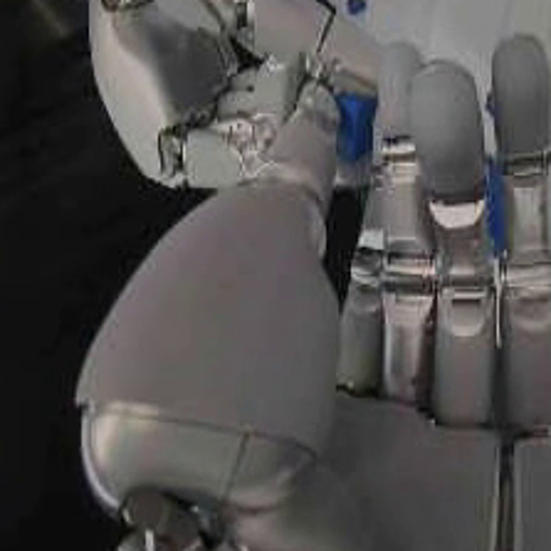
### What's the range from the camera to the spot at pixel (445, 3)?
6.2 in

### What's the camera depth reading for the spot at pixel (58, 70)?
43.2 in

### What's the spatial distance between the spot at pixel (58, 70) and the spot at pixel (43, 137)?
8.7 in

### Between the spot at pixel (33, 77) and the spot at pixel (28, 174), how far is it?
13.2 in

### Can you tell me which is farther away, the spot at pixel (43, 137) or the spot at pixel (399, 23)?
the spot at pixel (43, 137)

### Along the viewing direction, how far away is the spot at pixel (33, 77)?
41.7 in

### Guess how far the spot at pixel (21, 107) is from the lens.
42.9 in

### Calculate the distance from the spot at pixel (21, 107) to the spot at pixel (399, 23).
58.1 in

